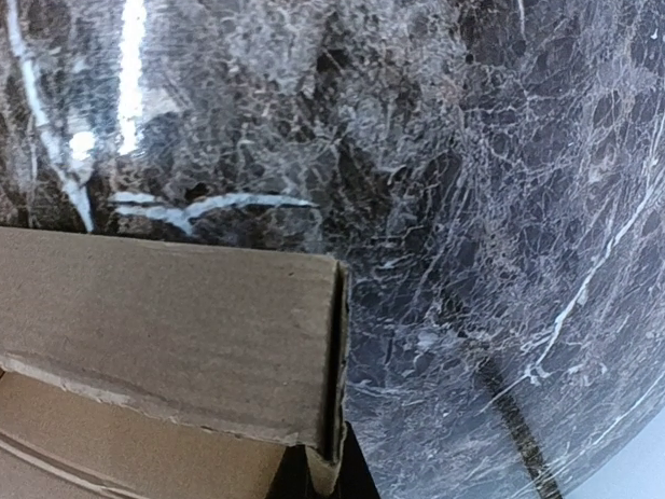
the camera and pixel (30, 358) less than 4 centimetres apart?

No

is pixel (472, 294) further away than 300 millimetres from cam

No

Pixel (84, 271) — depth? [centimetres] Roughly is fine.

8

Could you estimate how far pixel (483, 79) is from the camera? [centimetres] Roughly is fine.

11

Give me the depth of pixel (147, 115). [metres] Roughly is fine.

0.10

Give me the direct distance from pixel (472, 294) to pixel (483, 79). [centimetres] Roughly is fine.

9

